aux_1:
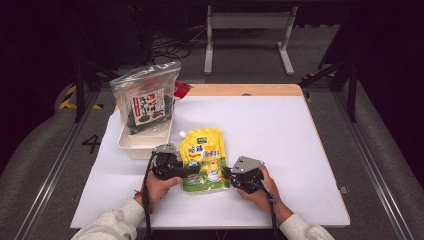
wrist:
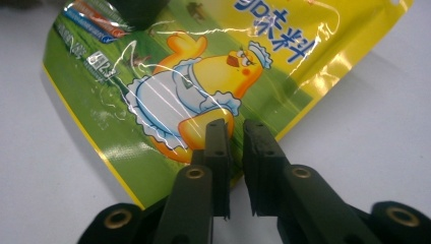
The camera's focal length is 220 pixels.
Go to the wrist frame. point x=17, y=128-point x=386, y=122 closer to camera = point x=17, y=128
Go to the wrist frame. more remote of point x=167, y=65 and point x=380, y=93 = point x=380, y=93
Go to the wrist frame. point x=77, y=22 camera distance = 4.3 inches
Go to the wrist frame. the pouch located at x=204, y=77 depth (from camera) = 3.9 inches
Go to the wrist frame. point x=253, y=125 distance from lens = 3.6 inches
